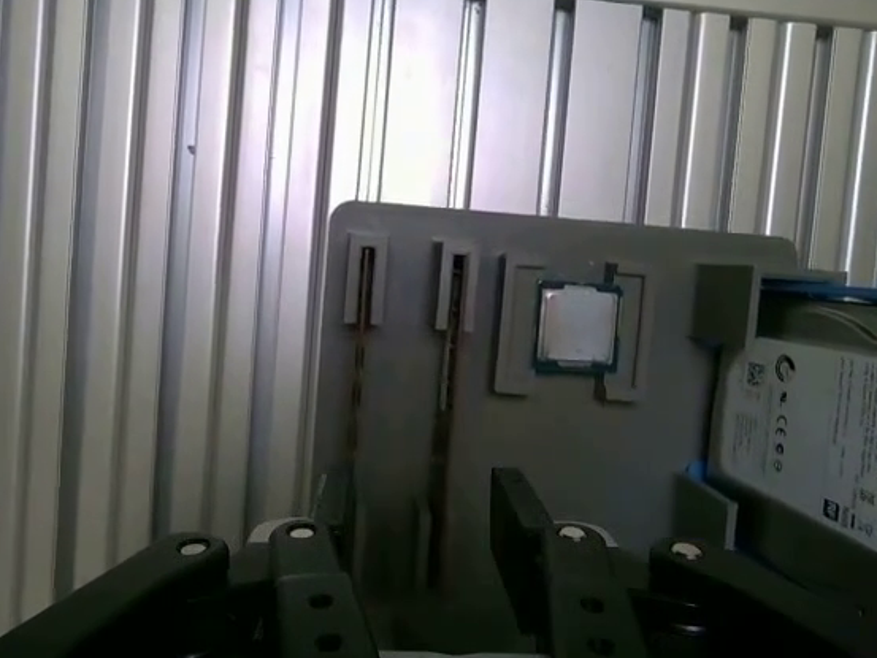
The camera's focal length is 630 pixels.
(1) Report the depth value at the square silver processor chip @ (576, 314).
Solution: Looks like 25.7 centimetres.
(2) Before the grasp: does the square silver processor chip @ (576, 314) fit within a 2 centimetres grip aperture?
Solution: No.
